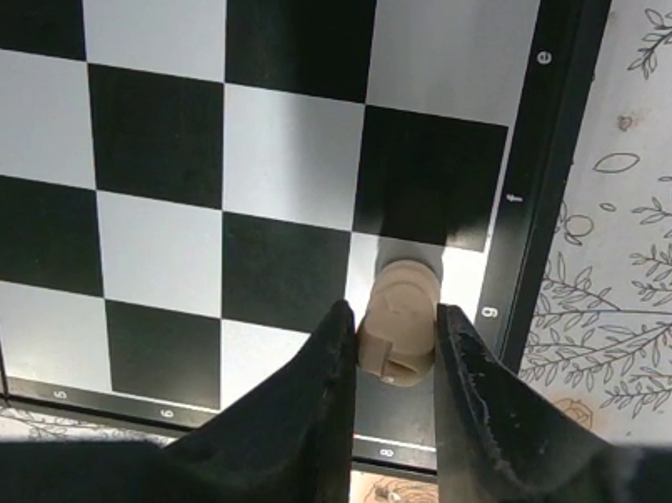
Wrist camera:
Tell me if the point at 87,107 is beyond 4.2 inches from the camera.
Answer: yes
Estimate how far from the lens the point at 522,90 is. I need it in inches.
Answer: roughly 6 inches
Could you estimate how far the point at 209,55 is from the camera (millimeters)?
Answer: roughly 159 millimeters
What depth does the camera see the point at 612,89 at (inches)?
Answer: roughly 6 inches
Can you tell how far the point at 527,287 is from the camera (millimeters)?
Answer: roughly 172 millimeters
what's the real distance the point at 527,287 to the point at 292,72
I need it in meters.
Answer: roughly 0.07 meters
